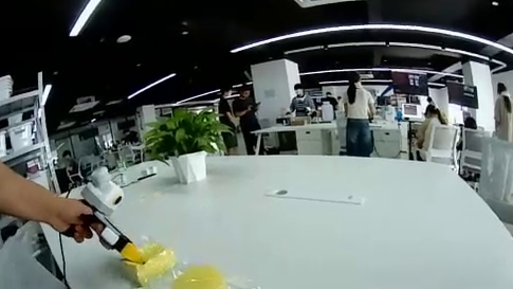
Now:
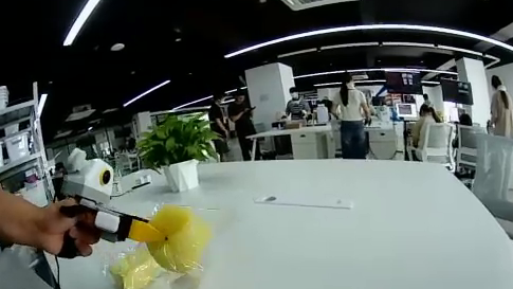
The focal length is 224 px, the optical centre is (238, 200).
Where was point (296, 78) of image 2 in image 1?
[302, 75]
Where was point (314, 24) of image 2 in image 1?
[322, 22]
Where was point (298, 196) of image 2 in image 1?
[309, 190]
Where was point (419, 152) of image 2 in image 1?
[423, 153]
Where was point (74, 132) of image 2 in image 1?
[77, 124]
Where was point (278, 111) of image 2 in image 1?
[283, 107]
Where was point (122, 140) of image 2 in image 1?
[124, 132]
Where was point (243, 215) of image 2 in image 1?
[255, 207]
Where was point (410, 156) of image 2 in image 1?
[415, 156]
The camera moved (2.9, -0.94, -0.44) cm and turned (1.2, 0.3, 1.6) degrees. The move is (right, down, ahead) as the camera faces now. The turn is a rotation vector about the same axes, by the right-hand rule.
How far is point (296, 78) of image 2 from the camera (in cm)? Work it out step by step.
In image 1: (302, 75)
Lens distortion: too large to triangulate
Depth by eye ~ 570.9 cm
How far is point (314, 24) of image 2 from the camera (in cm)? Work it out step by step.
In image 1: (322, 22)
Lens distortion: too large to triangulate
Depth by eye ~ 283.7 cm
